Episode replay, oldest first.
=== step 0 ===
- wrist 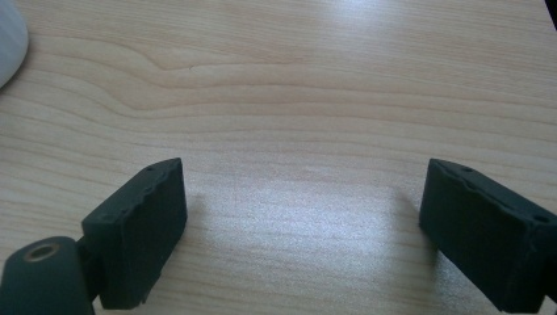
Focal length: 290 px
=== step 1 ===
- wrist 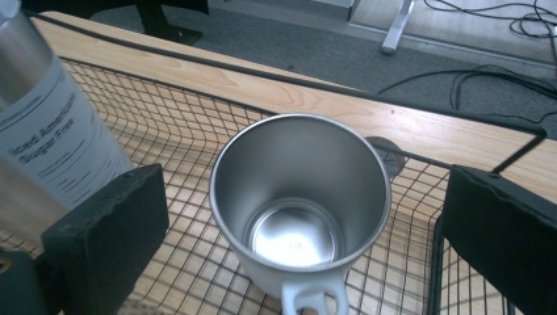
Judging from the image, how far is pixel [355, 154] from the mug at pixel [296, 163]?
0.039 m
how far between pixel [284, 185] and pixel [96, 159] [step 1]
0.118 m
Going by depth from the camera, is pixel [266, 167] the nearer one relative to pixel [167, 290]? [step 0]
No
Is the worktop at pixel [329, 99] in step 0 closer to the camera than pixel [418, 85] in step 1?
Yes
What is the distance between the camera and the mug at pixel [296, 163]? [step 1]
0.180 m
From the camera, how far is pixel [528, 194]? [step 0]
0.106 m
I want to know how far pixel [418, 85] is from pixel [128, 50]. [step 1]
1.204 m
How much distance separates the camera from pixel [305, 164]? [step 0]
0.112 m
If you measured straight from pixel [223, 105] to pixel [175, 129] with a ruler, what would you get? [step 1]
0.058 m
